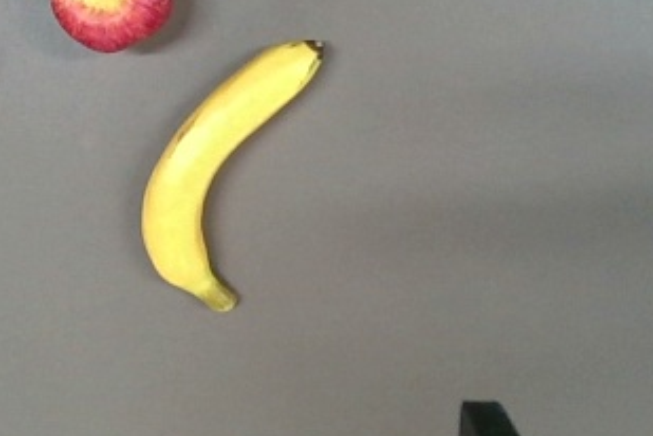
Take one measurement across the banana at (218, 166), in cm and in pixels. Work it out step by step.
Physical size ≈ 16.3 cm
Opposite edges: (176, 287), (259, 54)
Apparent size = sqrt((259 - 176)^2 + (287 - 54)^2) = 247 px
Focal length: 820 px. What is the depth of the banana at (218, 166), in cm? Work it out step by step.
Distance = focal length * physical size / apparent size = 820 * 16.3 / 247 = 54.1 cm
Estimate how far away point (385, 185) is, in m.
0.557
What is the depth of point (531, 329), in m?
0.567
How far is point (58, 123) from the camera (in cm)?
55.9
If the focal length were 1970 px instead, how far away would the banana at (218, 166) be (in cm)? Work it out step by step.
Distance = focal length * physical size / apparent size = 1970 * 16.3 / 247 = 130.0 cm
